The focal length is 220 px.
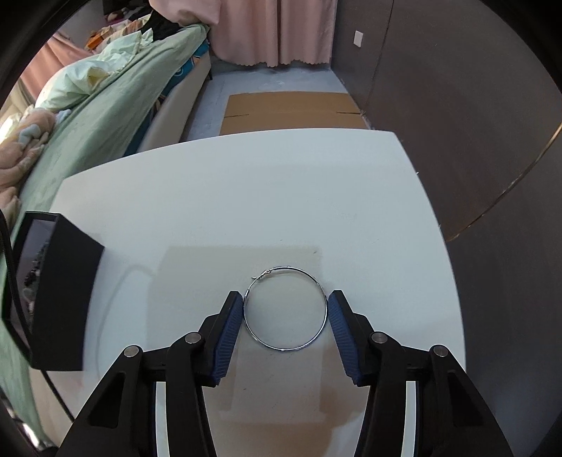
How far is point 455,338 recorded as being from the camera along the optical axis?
4.24 inches

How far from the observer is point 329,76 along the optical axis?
108.2 cm

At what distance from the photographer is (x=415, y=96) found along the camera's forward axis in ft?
1.552

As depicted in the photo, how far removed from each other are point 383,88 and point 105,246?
96.7 centimetres

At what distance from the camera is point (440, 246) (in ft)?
0.449

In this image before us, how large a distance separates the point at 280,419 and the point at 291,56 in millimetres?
1607

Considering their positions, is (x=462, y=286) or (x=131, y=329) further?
(x=462, y=286)

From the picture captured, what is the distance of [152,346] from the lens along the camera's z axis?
0.114 m

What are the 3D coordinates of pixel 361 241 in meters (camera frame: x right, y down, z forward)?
(0.053, 0.000, 0.141)

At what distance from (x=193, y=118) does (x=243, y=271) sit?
107.9 centimetres

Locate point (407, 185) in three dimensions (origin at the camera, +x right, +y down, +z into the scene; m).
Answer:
(0.105, -0.048, 0.159)

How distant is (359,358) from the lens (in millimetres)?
65

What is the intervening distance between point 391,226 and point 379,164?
0.205ft

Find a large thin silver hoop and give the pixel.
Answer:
(285, 308)

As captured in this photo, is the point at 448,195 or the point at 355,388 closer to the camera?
the point at 355,388

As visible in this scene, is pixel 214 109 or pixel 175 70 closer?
pixel 175 70

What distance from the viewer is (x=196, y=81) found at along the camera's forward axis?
775 mm

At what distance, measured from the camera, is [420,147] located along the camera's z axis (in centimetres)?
52.6

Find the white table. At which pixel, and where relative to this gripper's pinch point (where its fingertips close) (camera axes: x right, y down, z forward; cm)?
(245,197), offset (-3.0, -7.0, 2.8)
